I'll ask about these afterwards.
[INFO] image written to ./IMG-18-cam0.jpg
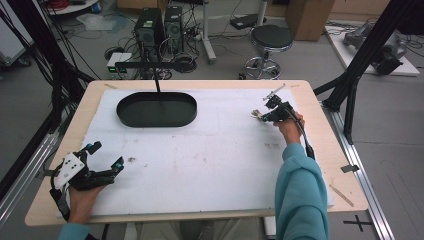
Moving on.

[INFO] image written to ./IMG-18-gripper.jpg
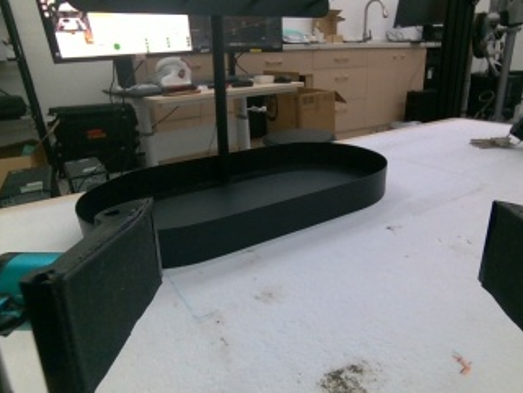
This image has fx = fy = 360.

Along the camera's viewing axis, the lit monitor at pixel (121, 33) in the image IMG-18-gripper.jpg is 1.535 m out.
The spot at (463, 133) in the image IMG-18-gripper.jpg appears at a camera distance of 0.573 m.
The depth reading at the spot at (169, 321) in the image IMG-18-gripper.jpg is 0.200 m.
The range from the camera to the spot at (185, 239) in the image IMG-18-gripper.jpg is 0.246 m.
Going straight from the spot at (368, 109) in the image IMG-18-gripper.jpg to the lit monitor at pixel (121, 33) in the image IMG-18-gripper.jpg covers 2.207 m.
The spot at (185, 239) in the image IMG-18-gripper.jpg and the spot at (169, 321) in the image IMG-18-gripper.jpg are 0.061 m apart.
